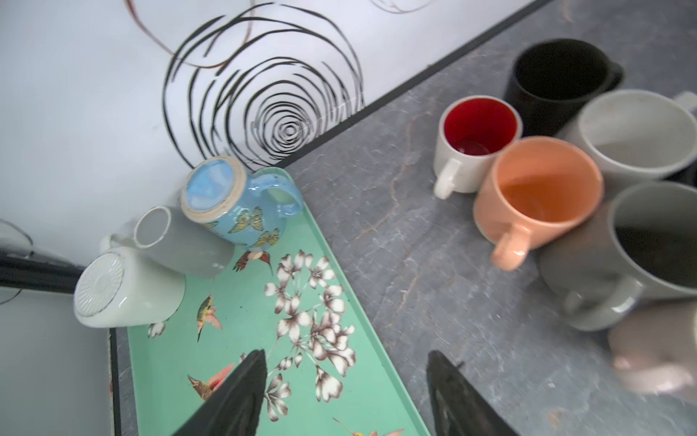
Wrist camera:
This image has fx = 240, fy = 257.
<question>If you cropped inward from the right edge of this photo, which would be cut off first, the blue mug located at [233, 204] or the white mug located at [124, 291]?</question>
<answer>The blue mug.</answer>
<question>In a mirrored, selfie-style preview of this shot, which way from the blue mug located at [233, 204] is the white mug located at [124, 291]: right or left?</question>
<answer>Right.</answer>
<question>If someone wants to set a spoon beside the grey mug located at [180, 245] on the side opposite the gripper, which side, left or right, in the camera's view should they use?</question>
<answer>Left.</answer>
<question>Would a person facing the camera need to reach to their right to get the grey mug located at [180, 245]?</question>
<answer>Yes.</answer>
